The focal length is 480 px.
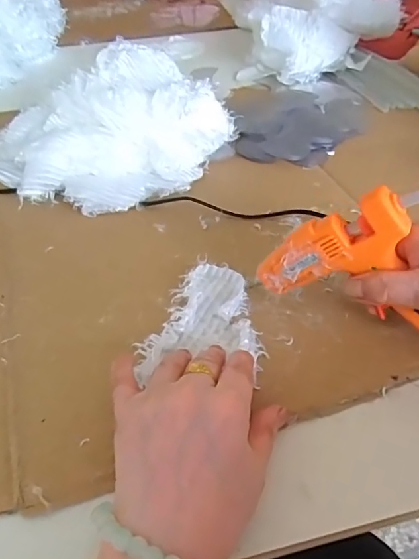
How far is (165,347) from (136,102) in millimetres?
285

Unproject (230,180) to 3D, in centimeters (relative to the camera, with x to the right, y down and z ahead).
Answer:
(2.2, -10.7, 51.7)

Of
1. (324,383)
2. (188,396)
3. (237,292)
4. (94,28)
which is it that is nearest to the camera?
(188,396)

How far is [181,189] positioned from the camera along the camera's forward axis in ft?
1.655

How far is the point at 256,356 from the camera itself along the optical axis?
0.346 m

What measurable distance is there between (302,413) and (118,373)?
12.5 centimetres

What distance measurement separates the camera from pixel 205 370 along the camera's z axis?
0.286 meters

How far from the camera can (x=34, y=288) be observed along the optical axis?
16.05 inches

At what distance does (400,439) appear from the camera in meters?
0.308

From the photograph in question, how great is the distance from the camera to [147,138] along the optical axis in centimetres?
50.8

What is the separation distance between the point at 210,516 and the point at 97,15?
41.40 inches

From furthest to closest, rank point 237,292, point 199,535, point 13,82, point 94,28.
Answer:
point 94,28
point 13,82
point 237,292
point 199,535

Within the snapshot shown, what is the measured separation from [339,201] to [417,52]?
1.286ft

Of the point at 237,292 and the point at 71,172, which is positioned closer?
the point at 237,292

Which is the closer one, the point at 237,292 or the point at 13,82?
the point at 237,292

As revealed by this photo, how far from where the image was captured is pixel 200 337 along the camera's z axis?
0.363 metres

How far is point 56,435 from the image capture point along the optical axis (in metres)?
0.307

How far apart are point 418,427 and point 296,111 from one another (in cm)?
40.6

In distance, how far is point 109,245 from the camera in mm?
447

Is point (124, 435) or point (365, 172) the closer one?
point (124, 435)

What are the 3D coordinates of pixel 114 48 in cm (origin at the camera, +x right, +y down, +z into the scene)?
(-11.0, -26.8, 55.2)

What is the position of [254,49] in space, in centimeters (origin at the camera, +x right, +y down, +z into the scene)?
(7.1, -36.5, 76.3)

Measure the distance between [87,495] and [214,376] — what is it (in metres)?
0.103
